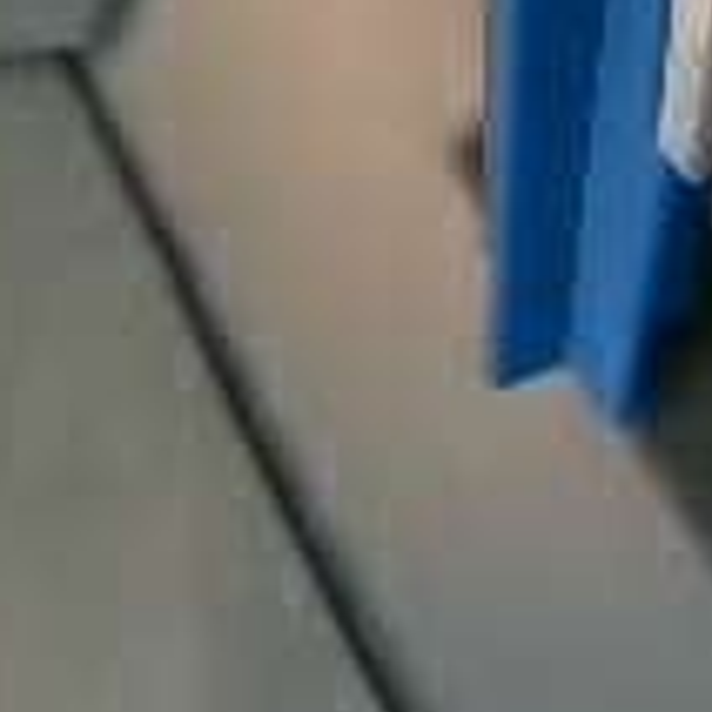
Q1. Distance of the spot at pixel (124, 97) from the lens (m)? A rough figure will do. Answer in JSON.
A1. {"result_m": 0.39}

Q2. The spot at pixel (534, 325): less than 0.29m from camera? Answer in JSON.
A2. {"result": true}

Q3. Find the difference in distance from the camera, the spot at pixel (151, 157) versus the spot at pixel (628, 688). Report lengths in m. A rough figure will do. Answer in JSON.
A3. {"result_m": 0.11}

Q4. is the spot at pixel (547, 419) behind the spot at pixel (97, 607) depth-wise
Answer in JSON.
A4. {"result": false}

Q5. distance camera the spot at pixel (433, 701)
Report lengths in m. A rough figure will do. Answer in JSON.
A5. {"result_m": 0.31}

